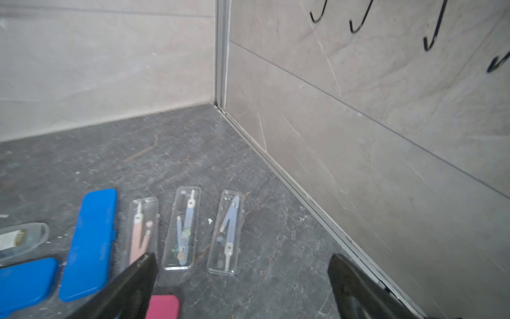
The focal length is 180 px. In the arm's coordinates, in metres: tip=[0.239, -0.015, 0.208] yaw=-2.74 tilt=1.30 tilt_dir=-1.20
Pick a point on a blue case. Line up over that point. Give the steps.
Blue case: at (90, 243)
Spot straight below the gripper: below the image
Gap right in the image: about -0.207 m
Gap up in the image: about 0.076 m
Image right, in the arm's axes = (cos(yaw), sin(yaw)) = (cos(-2.74), sin(-2.74)) = (-0.920, -0.391)
Image up, in the arm's axes = (-sin(yaw), cos(yaw)) = (0.391, -0.920)
Move = gap right * image right + gap up * image up = -0.207 * (-0.920, -0.391) + 0.076 * (0.391, -0.920) = (0.220, 0.011) m
Goal = tip + move = (0.239, -0.015) + (0.220, 0.011) = (0.459, -0.004) m
Length of the move = sqrt(0.220^2 + 0.011^2) = 0.220 m
Lined up already (within 0.02 m)? 0.220 >= 0.02, so no
